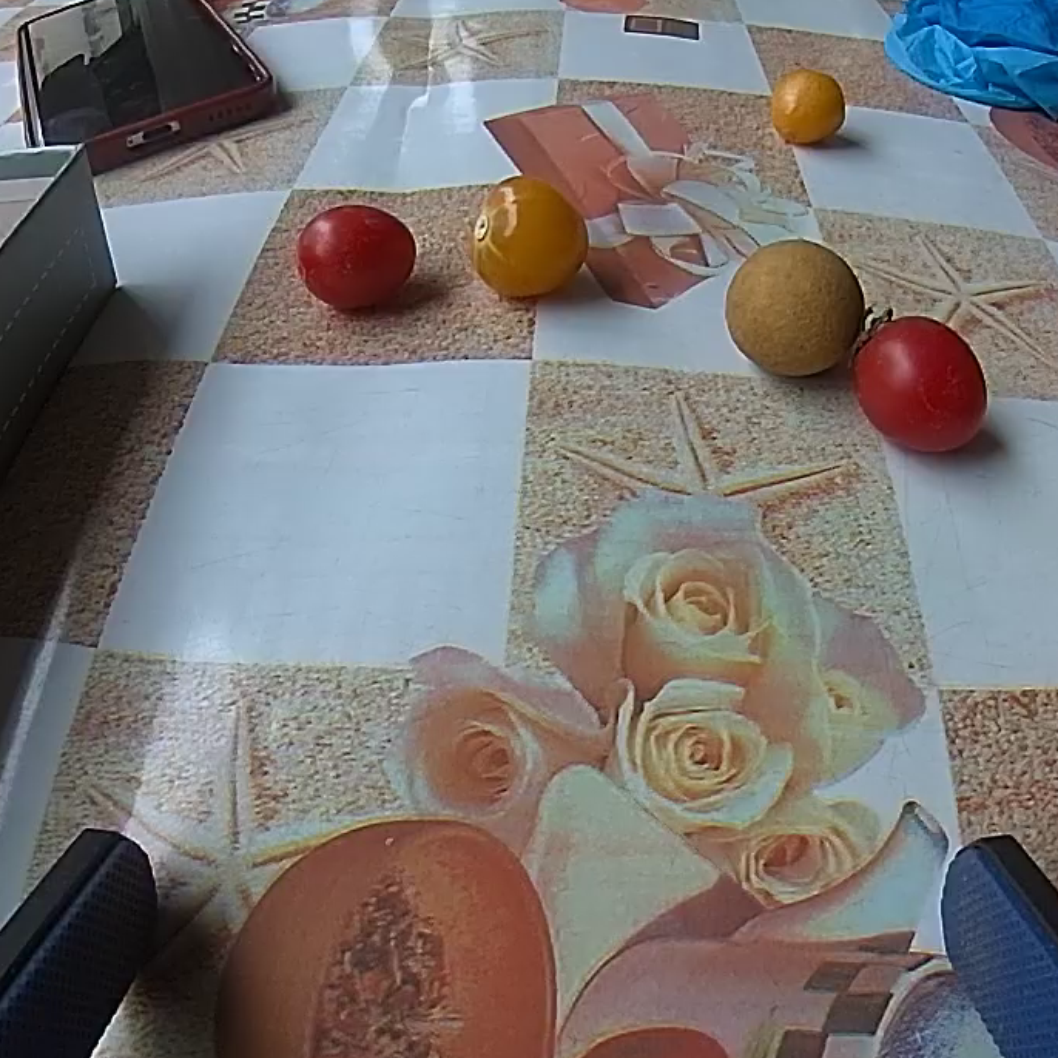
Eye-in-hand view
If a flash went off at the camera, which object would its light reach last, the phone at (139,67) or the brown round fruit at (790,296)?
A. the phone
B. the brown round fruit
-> A
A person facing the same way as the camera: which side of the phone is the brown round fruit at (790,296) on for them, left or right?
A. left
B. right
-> B
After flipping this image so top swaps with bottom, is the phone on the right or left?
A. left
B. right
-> A
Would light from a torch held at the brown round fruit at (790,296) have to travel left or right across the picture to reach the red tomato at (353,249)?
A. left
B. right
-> A
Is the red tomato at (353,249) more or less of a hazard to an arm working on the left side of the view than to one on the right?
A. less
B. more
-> B
